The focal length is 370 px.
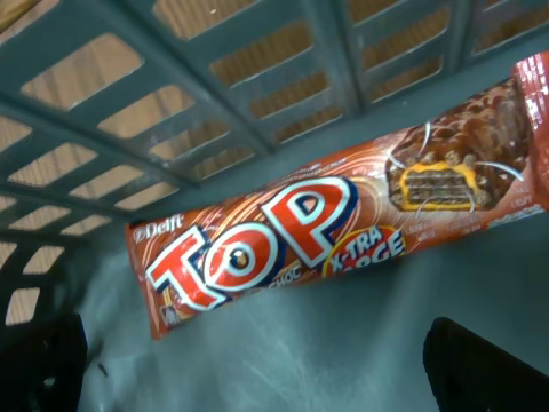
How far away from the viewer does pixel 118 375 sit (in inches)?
6.97

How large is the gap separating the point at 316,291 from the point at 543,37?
12.6 cm

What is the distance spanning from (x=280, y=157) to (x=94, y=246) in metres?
0.105

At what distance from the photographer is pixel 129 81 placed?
3.49 inches

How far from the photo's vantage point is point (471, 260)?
5.42 inches

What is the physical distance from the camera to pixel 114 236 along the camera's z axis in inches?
7.15

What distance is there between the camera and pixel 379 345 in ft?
0.474

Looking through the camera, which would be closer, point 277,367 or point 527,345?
point 527,345

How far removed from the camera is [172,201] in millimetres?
173

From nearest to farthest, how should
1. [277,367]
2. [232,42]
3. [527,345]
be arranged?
[232,42] < [527,345] < [277,367]

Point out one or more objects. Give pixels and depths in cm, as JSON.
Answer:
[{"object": "chocolate bar", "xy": [353, 239], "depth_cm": 14.1}]

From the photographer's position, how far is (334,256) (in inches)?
5.64

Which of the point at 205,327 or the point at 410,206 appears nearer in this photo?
the point at 410,206

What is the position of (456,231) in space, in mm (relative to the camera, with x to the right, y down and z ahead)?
(66, 9, 135)

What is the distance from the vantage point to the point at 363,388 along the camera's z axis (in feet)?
0.474

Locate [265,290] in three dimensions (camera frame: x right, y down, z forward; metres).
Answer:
(-0.004, 0.036, 0.159)

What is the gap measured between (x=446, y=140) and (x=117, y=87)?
10.9cm
